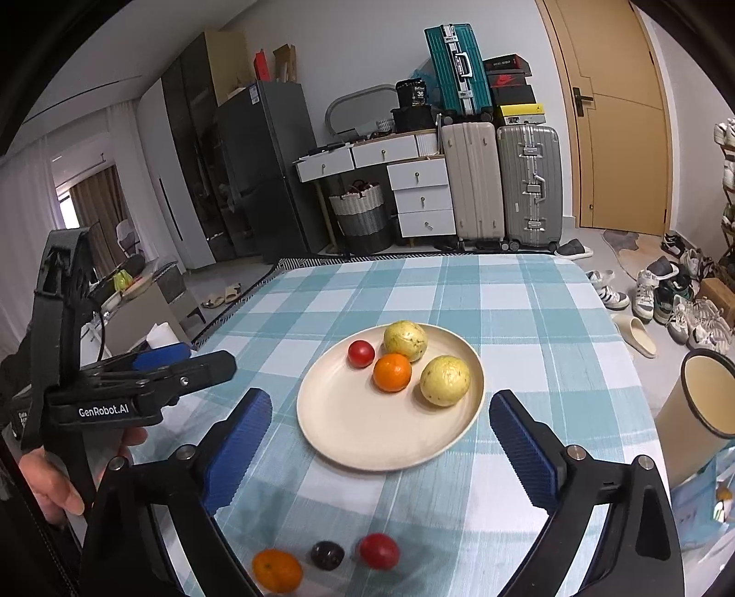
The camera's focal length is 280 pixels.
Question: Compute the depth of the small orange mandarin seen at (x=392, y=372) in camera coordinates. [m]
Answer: Around 0.310 metres

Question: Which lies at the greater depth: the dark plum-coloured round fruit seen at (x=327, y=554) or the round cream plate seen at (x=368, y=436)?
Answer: The round cream plate

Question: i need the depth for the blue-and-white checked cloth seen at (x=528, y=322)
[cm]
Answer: Around 37.8 centimetres

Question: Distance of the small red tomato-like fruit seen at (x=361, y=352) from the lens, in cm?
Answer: Around 36.0 centimetres

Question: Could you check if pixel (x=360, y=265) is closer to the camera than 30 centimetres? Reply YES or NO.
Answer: NO

